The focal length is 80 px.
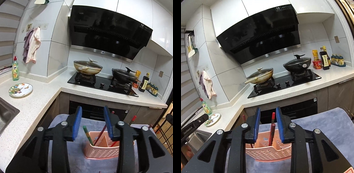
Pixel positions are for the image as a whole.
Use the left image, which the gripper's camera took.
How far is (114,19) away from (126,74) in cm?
59.4

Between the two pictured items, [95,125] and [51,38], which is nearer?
[95,125]

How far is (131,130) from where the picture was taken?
6.0 centimetres

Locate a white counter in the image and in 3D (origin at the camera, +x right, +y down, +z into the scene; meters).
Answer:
(36,101), at (-0.300, 0.087, 0.419)

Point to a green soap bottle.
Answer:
(15, 70)

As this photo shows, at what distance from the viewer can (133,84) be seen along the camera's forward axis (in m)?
1.053

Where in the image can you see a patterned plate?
(20, 89)

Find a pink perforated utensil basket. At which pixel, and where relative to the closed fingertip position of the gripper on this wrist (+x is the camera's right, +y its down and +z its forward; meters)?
[101,150], offset (0.034, 0.169, 0.069)

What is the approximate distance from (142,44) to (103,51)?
0.512 m

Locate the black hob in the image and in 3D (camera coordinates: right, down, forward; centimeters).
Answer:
(102,85), at (16.0, -1.1, 78.8)

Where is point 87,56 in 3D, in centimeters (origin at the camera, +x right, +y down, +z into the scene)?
(1.2, -42.4, 110.5)

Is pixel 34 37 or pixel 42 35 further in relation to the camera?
pixel 42 35

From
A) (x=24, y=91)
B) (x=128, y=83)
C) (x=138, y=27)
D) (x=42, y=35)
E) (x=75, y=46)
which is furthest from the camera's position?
(x=75, y=46)

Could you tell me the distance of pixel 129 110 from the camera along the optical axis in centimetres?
72.2

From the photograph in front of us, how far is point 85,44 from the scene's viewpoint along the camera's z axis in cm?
96.0

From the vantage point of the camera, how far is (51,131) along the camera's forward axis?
7.2cm

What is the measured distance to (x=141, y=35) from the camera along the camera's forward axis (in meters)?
0.605

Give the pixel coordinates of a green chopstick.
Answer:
(87, 135)

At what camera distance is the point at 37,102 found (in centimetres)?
40.8

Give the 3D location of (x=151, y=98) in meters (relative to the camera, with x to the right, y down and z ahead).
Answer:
(0.841, 0.151, 0.813)

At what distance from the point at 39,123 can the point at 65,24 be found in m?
0.866

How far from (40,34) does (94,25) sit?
525mm

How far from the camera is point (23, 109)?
12.96 inches
